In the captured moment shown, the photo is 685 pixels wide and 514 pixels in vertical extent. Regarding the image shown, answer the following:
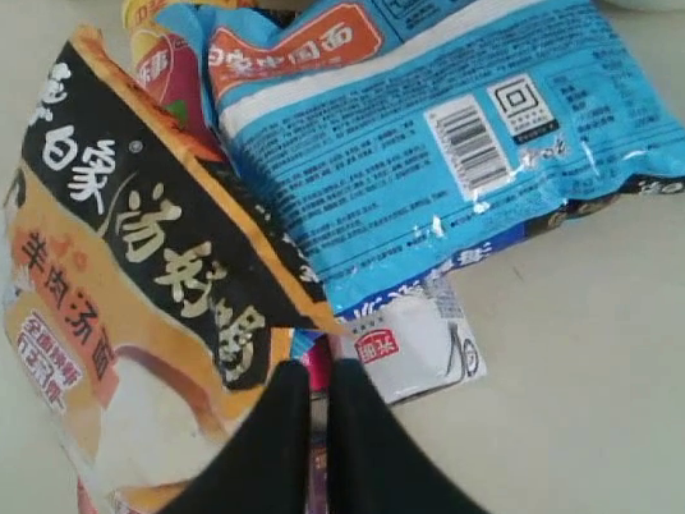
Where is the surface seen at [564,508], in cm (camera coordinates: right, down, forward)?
(8.1, 9.2, 23.9)

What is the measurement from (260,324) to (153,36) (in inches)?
6.59

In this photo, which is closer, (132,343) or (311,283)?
(311,283)

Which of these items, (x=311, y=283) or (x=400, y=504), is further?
(x=311, y=283)

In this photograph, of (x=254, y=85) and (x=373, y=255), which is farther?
(x=254, y=85)

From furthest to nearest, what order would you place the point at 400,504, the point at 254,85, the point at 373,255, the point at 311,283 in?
1. the point at 254,85
2. the point at 373,255
3. the point at 311,283
4. the point at 400,504

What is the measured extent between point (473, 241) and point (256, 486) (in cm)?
14.6

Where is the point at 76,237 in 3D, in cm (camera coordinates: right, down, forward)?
(-9.9, -0.7, 23.2)

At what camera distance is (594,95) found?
20.6 centimetres

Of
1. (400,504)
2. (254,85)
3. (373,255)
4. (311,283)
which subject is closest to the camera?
(400,504)

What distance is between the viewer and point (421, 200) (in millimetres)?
206

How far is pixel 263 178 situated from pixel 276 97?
0.101 ft

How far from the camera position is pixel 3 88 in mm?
500

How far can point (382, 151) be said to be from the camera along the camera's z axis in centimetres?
20.9

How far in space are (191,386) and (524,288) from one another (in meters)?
0.136

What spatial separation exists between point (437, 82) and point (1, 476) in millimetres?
416

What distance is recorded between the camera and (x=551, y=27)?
21.4cm

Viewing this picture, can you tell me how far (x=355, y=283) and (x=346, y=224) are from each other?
0.020 meters

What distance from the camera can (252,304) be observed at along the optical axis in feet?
0.613

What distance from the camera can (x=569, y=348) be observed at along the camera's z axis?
244 mm

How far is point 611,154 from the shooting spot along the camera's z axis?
204mm

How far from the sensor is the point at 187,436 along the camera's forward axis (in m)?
0.204

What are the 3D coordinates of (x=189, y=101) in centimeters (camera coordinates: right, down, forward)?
(-6.2, -6.3, 25.3)
